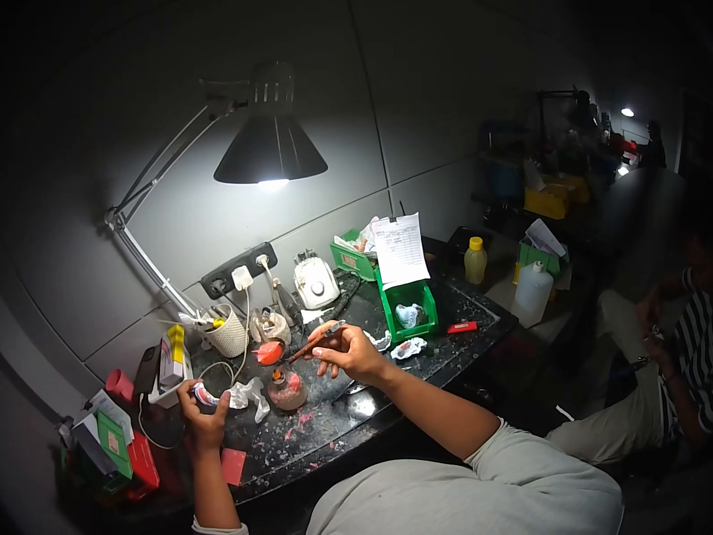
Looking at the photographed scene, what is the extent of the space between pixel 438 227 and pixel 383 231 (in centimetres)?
43.0

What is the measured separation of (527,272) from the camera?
62.3 cm

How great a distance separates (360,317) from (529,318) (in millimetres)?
487

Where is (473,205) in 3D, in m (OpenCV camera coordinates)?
(0.509, -0.276, 1.103)

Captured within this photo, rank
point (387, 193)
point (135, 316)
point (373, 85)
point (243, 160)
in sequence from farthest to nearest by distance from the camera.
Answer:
1. point (387, 193)
2. point (373, 85)
3. point (135, 316)
4. point (243, 160)

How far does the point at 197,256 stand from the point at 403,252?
20.07 inches

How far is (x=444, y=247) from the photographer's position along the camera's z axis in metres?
0.966

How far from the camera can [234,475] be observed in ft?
1.199

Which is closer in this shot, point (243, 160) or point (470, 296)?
point (243, 160)

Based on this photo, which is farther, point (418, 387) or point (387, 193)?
point (387, 193)

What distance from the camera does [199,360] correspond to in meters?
0.639

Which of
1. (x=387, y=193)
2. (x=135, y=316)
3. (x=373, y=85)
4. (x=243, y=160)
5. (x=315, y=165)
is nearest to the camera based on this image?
(x=243, y=160)

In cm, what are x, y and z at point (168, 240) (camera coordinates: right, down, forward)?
(-44.7, -7.0, 54.2)

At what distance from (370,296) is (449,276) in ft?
0.733

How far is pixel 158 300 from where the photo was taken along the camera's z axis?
1.933ft

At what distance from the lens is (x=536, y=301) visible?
0.621m

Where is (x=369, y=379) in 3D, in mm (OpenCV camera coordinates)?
(20, 175, 406)

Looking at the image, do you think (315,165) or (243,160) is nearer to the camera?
(243,160)

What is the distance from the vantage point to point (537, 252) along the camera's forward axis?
27.82 inches

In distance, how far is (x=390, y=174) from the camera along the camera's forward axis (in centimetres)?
83.1

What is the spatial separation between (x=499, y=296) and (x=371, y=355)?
0.586 metres

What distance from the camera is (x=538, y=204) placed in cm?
79.3

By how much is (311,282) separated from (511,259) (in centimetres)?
75.8
